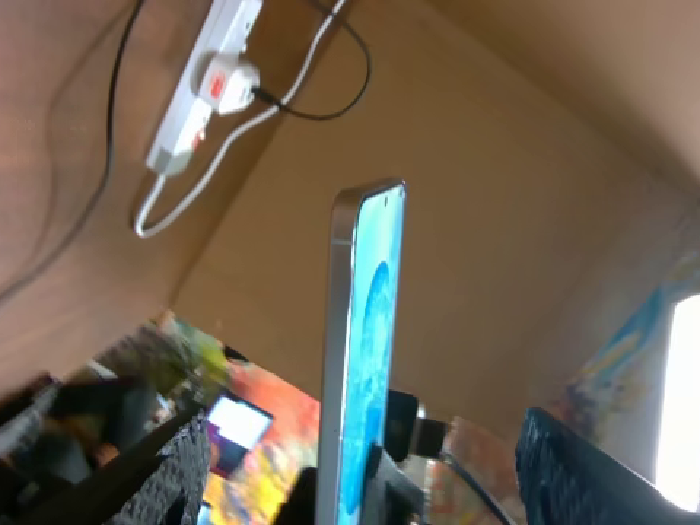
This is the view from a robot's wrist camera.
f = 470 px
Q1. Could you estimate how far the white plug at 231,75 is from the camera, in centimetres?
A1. 43.6 centimetres

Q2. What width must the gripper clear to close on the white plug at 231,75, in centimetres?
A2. 5.0 centimetres

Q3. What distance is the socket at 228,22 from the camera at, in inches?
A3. 16.8 inches

